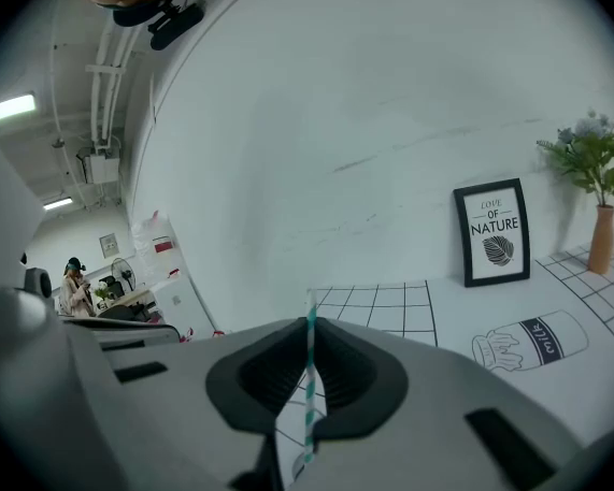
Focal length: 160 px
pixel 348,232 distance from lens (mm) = 415
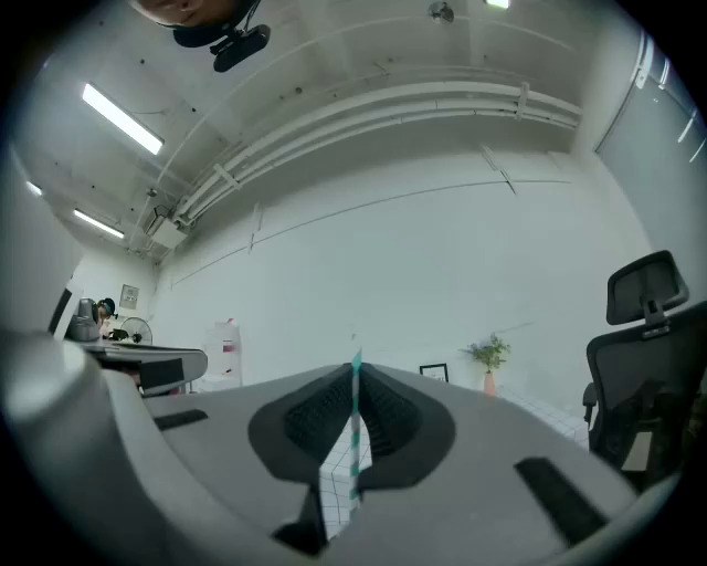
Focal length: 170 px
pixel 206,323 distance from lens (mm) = 1683
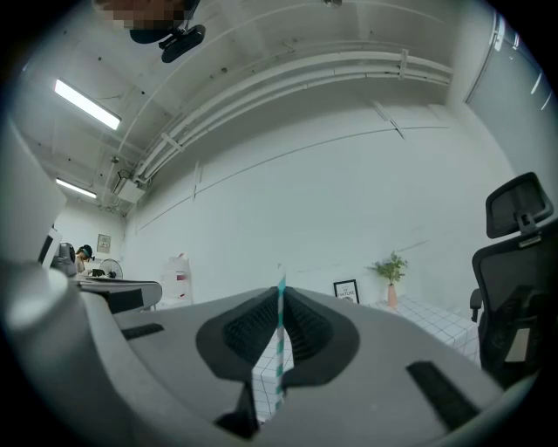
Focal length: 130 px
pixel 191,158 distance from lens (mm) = 2117
